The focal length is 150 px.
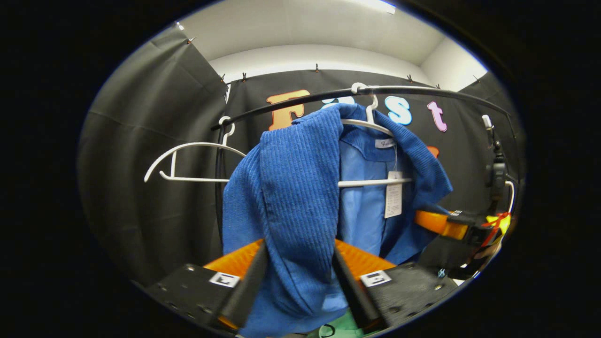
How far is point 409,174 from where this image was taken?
0.22 meters

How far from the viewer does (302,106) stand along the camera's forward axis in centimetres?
82.3

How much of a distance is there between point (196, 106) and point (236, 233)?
2.754 ft

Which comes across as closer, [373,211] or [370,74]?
[373,211]

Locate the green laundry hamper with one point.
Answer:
(338, 326)

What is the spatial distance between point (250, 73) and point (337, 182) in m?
1.36

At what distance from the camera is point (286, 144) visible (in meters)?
0.13

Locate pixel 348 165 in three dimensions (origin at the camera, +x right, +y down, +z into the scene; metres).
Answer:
(0.067, -0.009, 0.198)

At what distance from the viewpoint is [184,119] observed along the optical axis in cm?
52.7

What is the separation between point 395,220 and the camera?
217 millimetres

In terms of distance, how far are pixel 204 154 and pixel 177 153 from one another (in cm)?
19.4

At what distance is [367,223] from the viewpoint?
20.7cm

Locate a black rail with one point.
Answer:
(422, 91)

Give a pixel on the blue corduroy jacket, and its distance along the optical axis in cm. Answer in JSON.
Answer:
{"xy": [300, 188], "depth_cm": 11.6}

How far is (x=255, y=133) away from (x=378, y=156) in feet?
2.62

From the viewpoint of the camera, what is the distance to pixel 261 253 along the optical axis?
98mm

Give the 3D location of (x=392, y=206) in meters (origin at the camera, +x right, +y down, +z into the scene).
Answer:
(0.164, 0.070, 0.221)

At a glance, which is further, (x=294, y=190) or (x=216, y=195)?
(x=216, y=195)

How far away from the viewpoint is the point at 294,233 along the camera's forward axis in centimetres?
10.8

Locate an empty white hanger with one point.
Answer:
(188,162)

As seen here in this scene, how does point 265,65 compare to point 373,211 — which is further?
point 265,65
